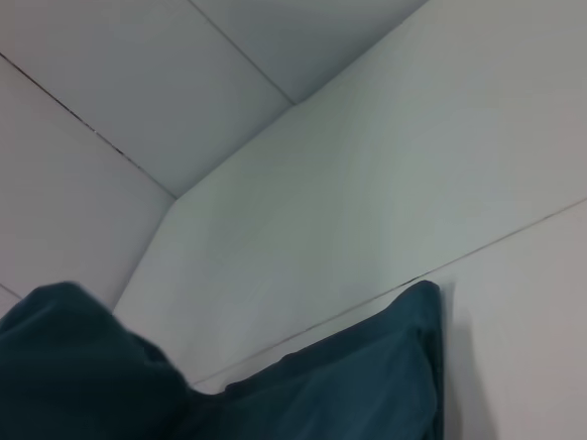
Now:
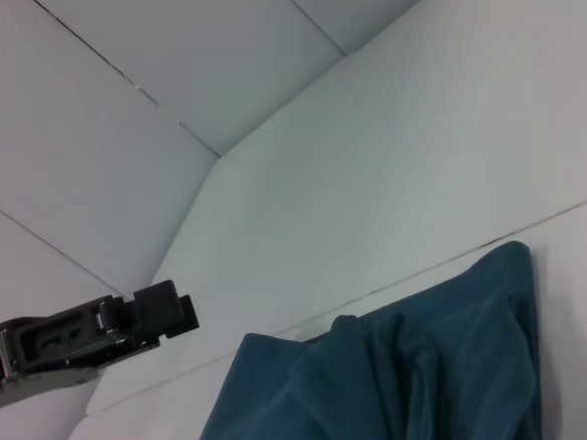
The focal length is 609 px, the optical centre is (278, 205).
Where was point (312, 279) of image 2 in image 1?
[256, 316]
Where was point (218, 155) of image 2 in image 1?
[175, 197]
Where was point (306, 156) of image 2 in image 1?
[256, 199]
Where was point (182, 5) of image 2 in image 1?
[138, 56]
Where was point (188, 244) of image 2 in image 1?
[143, 285]
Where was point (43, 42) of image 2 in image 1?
[2, 89]
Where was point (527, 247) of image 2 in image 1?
[437, 285]
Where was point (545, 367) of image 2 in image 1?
[446, 391]
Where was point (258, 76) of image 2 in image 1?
[212, 122]
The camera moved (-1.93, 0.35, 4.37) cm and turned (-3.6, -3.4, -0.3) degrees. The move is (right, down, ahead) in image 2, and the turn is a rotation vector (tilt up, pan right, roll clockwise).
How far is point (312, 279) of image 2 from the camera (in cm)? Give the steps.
In image 1: (256, 316)
Lens distortion: small
Without the rotation = (256, 316) rotated by (3.6, 3.4, 0.3) degrees = (292, 277)
Parallax in x = 292 - 312 = -20 px
Pixels from centre = 292 - 278 = 14 px
Depth = (focal length · move right - pixels from centre · move ahead) / parallax = (609 · (-1.93) - 14 · 4.37) / (-20) = (-1175.37 - 61.18) / (-20) = -1236.55 / (-20) = 61.8 cm
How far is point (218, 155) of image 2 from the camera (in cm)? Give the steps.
In image 1: (175, 197)
Lens distortion: small
Without the rotation = (175, 197) rotated by (3.6, 3.4, 0.3) degrees = (212, 158)
Parallax in x = 212 - 218 = -6 px, too small to triangulate
Estimated depth ≈ 128.6 cm
